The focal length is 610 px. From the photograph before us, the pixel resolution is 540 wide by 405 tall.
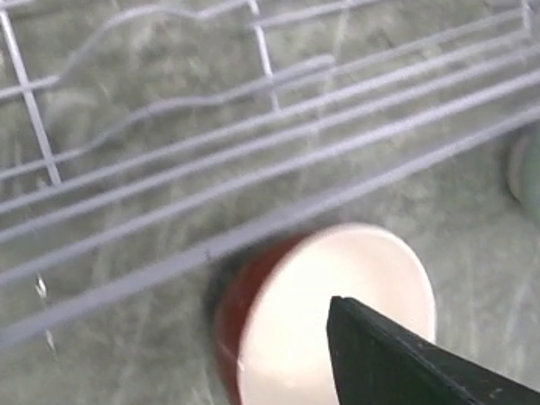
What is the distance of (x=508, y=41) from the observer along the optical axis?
423 mm

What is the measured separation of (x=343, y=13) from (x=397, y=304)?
15.7cm

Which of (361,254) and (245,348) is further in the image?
(361,254)

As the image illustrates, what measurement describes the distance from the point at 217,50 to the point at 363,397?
0.213m

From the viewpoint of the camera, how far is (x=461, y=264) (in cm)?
42.6

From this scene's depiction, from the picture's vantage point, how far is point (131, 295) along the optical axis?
0.287 meters

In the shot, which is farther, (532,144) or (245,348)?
(532,144)

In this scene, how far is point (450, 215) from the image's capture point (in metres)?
0.413

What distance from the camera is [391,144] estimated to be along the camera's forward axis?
0.375 m

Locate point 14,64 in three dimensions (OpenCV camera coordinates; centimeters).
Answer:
(-10.6, -5.7, 24.3)

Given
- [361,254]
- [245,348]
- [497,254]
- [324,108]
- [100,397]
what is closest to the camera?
[245,348]

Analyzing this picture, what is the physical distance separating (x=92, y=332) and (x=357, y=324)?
0.183 meters

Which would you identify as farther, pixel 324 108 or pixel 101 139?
pixel 324 108

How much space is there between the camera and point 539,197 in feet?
1.314

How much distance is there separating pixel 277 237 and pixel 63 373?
0.132 m

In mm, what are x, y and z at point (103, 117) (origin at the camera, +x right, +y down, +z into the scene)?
(-75, -38, 268)

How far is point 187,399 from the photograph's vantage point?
0.312 meters

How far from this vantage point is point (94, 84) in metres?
0.264

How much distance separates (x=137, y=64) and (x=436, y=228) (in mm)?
225

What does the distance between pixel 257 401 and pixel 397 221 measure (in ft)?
0.481

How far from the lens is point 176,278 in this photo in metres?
0.300

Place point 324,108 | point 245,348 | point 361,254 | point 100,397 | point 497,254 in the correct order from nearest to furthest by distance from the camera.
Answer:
point 245,348
point 100,397
point 361,254
point 324,108
point 497,254

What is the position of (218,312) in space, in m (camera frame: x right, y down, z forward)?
(-0.026, 0.054, 0.296)
